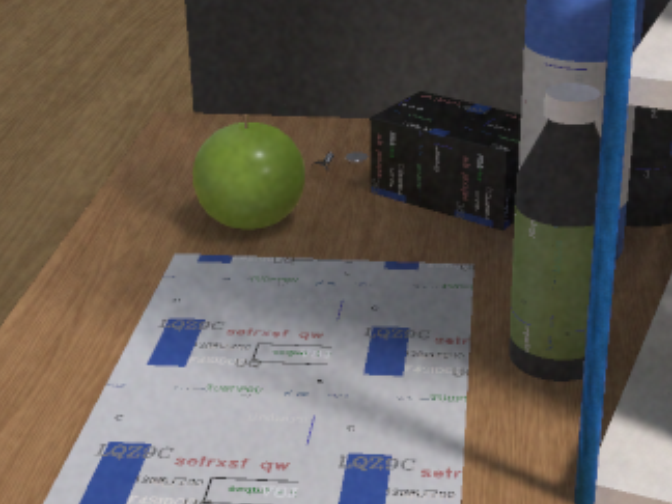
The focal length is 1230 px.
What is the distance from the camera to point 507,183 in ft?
2.863

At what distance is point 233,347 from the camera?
0.759 meters

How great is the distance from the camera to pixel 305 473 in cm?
64.8

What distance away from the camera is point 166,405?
0.707m

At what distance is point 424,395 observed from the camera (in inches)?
27.86

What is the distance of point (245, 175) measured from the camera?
2.806 ft

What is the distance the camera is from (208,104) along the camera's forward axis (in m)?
1.295

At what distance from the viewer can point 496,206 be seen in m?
0.883
